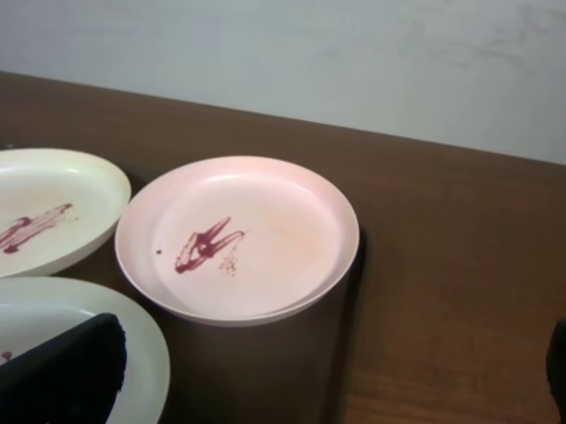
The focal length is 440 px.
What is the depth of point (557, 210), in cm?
50.5
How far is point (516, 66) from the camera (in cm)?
56.9
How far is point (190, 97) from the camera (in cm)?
64.3
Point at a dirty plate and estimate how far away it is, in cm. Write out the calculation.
Pixel: (236, 241)
Edge pixels: (116, 241), (358, 241)
Size in pixels = 358 − 116 = 242 px
Physical size ≈ 18.4 cm
Depth = focal length × physical size / size in pixels = 440 × 18.4 / 242 = 33.5 cm
